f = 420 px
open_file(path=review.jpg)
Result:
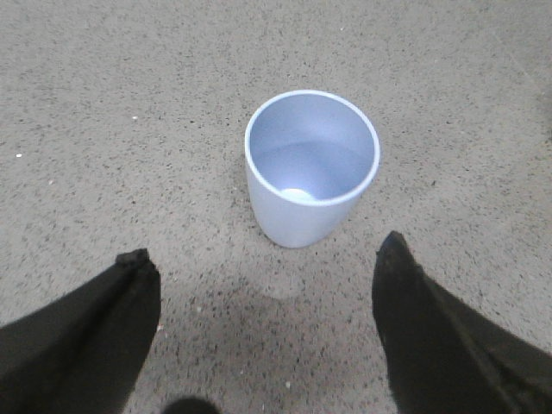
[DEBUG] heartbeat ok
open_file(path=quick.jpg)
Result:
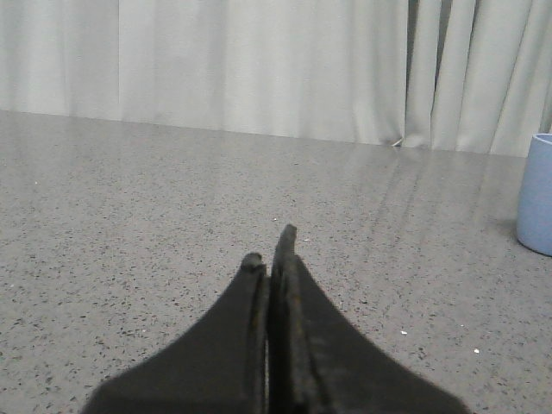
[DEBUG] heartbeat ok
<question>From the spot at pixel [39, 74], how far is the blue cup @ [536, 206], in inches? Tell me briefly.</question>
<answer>Looks like 29.8 inches.</answer>
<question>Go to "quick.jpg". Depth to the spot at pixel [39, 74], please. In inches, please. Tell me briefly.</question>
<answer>Around 28.7 inches.</answer>
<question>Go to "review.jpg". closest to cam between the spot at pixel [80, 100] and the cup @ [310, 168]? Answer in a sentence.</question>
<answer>It's the cup @ [310, 168].</answer>
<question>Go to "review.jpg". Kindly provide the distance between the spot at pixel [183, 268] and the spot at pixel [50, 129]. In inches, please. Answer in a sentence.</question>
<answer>It comes to 6.7 inches.</answer>
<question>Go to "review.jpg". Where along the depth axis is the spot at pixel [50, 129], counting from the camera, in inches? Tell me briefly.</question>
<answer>Around 14.1 inches.</answer>
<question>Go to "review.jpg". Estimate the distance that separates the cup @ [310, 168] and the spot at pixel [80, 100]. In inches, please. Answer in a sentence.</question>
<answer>The distance is about 8.5 inches.</answer>
